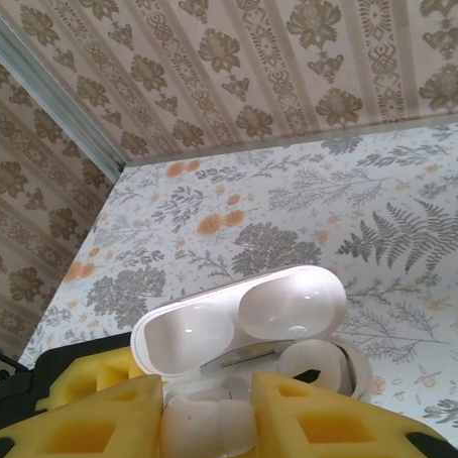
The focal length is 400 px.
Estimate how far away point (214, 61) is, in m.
0.595
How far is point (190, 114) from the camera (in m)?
0.705
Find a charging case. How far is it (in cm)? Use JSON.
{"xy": [205, 340], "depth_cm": 10.7}
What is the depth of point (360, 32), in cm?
48.8
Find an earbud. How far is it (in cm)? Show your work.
Pixel: (207, 428)
Opposite edges: (160, 443), (254, 426)
Size in the image = sqrt((254 - 160)^2 + (443 - 426)^2) = 96 px
True size: about 2.0 cm
Depth = focal length * true size / size in the image = 400 * 2.0 / 96 = 8.3 cm
